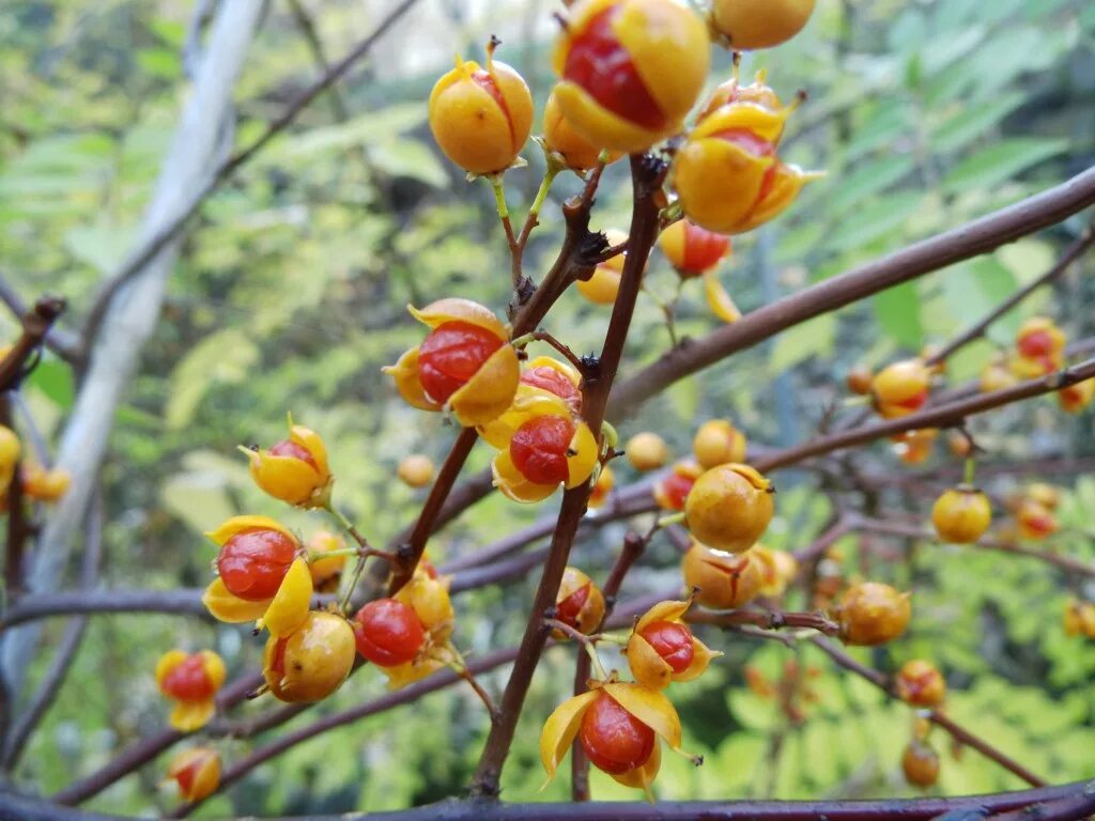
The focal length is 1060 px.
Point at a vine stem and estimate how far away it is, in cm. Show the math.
Pixel: (576, 496)
Opposite edges: (489, 793), (659, 164)
Span in pixels = √((659 − 489)² + (793 − 164)²) = 652 px
Physical span ≈ 5.1 cm
Distance from the camera = focal length × physical span / span in pixels = 1060 × 5.1 / 652 = 8.3 cm
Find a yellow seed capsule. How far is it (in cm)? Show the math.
Pixel: (481, 115)
Opposite edges: (483, 173), (488, 48)
Span in pixels = √((488 − 483)² + (173 − 48)²) = 125 px
Physical span ≈ 1.0 cm
Distance from the camera = focal length × physical span / span in pixels = 1060 × 1.0 / 125 = 8.5 cm
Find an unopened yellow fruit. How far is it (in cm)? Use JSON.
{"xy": [729, 507], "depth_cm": 8.9}
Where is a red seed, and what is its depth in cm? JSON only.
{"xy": [453, 357], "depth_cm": 8.0}
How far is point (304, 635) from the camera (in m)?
0.086
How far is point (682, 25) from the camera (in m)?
0.066
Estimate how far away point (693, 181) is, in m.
0.069
